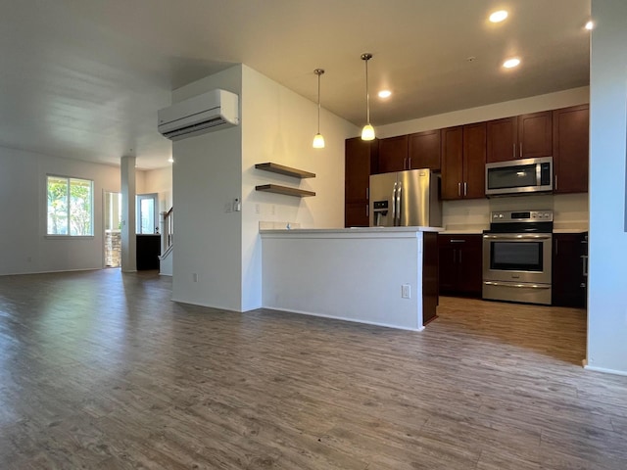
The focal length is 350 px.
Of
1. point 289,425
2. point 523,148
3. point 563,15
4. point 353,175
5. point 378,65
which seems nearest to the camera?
point 289,425

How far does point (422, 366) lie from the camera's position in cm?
234

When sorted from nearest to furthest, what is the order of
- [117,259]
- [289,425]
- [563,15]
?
[289,425]
[563,15]
[117,259]

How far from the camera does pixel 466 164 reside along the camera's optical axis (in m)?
5.09

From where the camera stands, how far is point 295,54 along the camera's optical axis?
12.2 ft

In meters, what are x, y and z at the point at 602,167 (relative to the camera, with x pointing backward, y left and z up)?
(-2.24, -1.85, 0.43)

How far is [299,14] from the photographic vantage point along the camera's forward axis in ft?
9.91

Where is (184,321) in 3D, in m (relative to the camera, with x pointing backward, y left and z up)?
(-3.58, 1.32, -0.89)

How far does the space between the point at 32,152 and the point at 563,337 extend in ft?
33.6

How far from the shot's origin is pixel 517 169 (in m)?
4.68

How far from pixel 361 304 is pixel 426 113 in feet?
11.7

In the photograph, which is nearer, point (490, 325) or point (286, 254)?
point (490, 325)

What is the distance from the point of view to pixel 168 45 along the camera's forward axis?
11.6 ft

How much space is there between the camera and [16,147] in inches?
297

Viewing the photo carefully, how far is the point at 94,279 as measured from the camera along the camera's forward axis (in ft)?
23.4

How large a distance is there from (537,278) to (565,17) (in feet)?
9.37

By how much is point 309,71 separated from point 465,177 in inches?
106

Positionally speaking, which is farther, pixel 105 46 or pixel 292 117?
pixel 292 117

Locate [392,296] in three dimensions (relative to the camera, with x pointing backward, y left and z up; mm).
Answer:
(-3369, -760, -590)

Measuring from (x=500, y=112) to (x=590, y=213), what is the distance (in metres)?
3.49

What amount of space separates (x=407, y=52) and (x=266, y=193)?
86.2 inches

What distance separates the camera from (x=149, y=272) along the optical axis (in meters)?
8.55

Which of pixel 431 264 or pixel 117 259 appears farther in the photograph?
pixel 117 259
